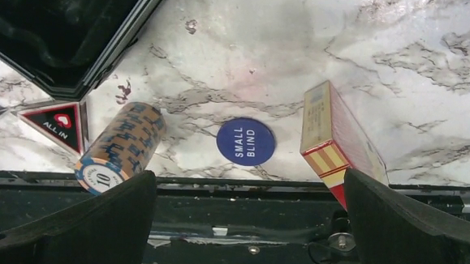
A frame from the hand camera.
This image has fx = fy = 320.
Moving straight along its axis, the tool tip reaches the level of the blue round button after 3.2 inches.
